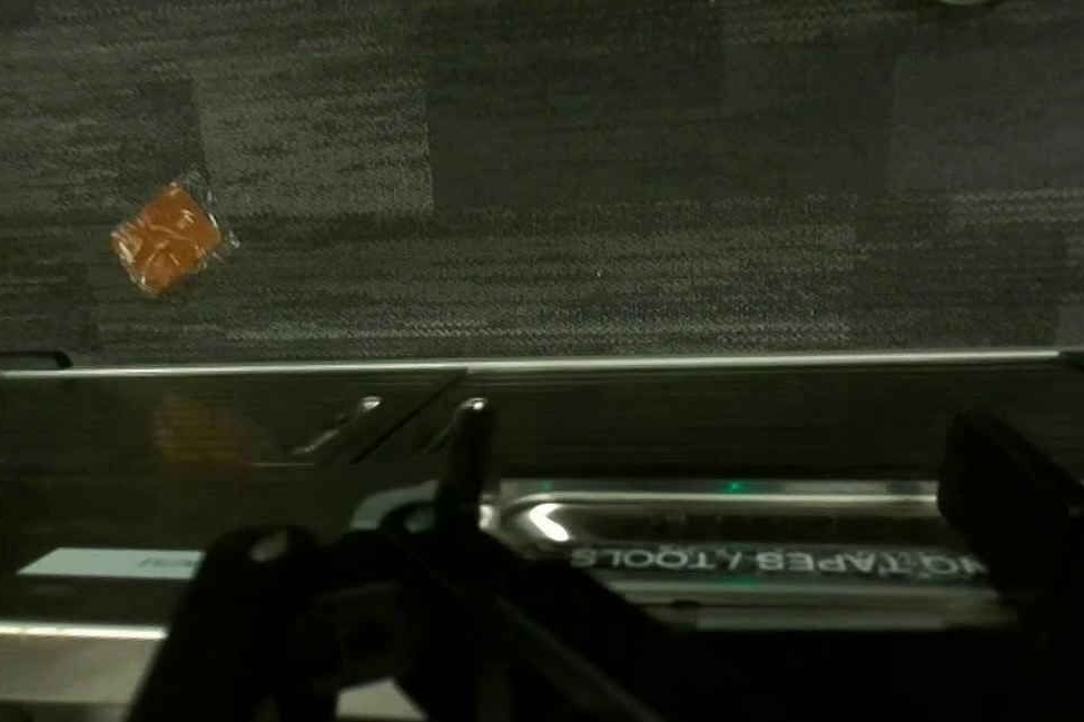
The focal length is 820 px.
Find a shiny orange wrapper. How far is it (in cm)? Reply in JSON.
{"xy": [167, 240], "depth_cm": 115.2}
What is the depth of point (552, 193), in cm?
106.9
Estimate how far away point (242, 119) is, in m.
1.09
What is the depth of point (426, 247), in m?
1.11
